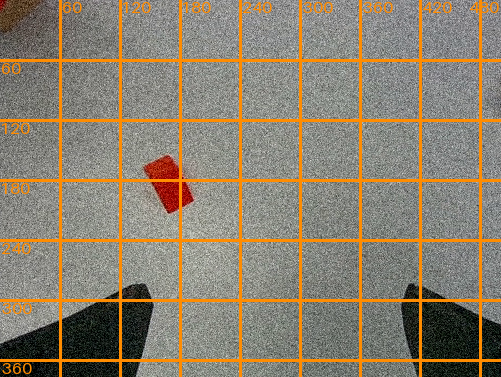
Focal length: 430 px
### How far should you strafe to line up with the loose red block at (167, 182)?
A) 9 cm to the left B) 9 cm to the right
A)

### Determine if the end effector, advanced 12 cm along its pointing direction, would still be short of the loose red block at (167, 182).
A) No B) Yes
B)

